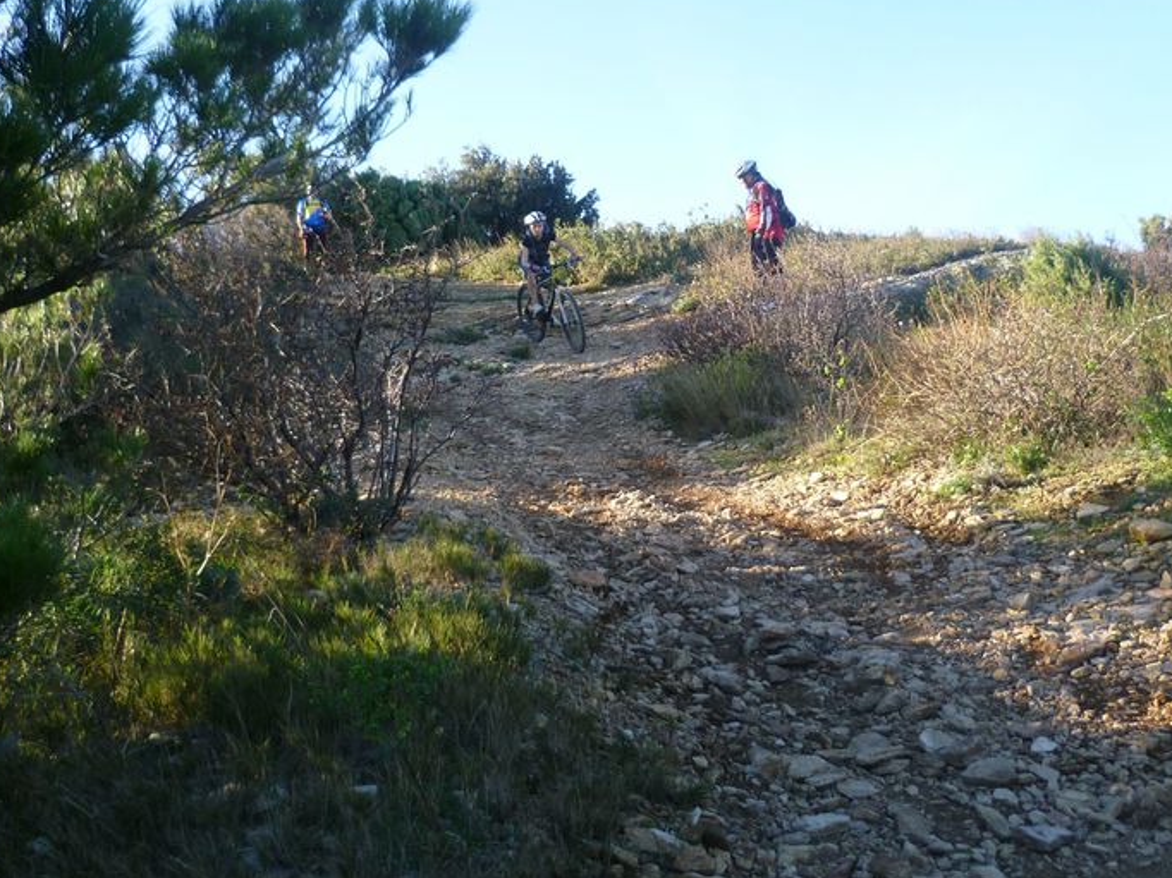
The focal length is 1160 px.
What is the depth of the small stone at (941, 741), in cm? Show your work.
Opposite edges: (918, 737), (970, 751)
Actual size: about 19.5 cm
Size in pixels = sqrt((970 - 918)^2 + (751 - 737)^2) = 54 px
Depth = focal length * actual size / size in pixels = 1160 * 19.5 / 54 = 418.9 cm
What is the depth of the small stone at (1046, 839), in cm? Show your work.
Opposite edges: (1014, 838), (1072, 835)
Actual size: about 17.9 cm
Size in pixels = sqrt((1072 - 1014)^2 + (838 - 835)^2) = 58 px
Depth = focal length * actual size / size in pixels = 1160 * 17.9 / 58 = 358.0 cm
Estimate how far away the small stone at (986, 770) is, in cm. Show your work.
Opposite edges: (960, 775), (1018, 770)
Actual size: about 19.8 cm
Size in pixels = sqrt((1018 - 960)^2 + (775 - 770)^2) = 58 px
Depth = focal length * actual size / size in pixels = 1160 * 19.8 / 58 = 396.0 cm
